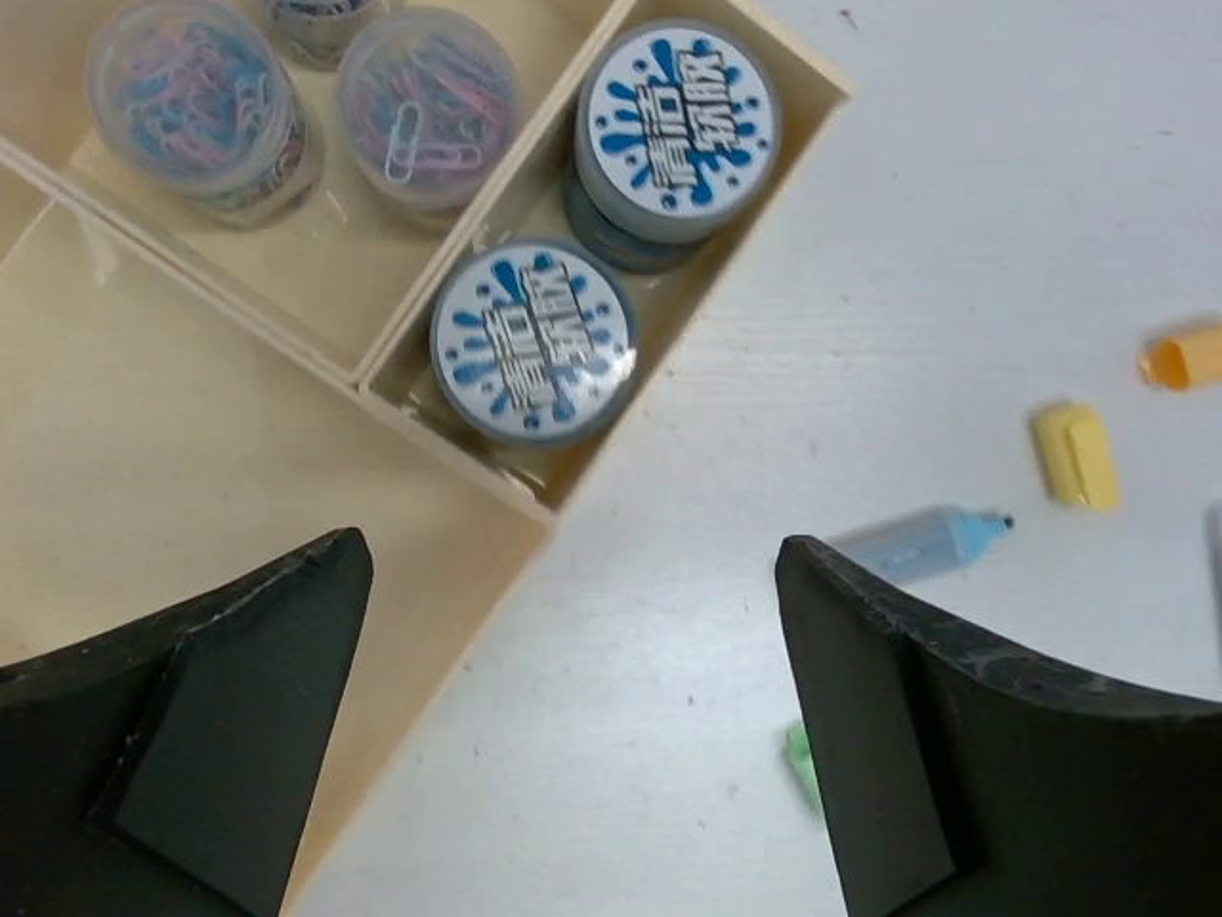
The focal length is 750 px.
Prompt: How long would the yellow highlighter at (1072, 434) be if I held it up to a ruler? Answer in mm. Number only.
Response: 44

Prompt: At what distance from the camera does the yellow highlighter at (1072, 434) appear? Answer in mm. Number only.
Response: 310

